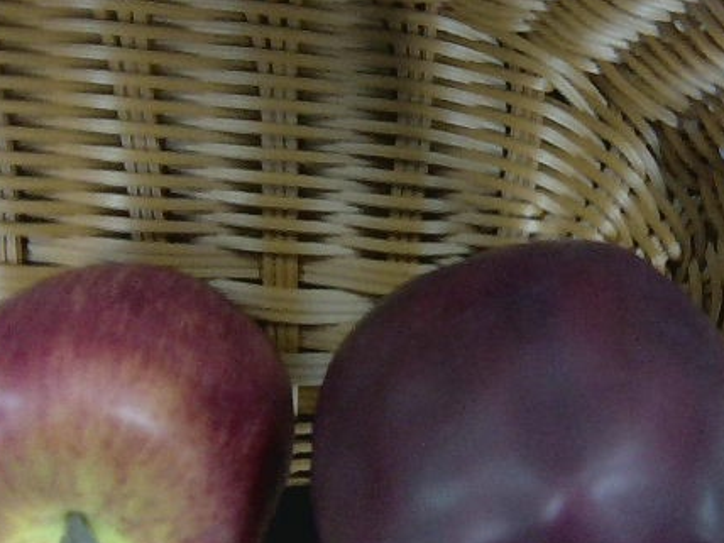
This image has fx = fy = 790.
- the red apple at (110, 413) side-to-side offset relative to the gripper: 0.072 meters left.
- the red apple at (110, 413) observed depth: 0.133 meters.
- the red apple at (110, 413) vert. offset from the gripper axis, wrist cam: 0.029 meters up.
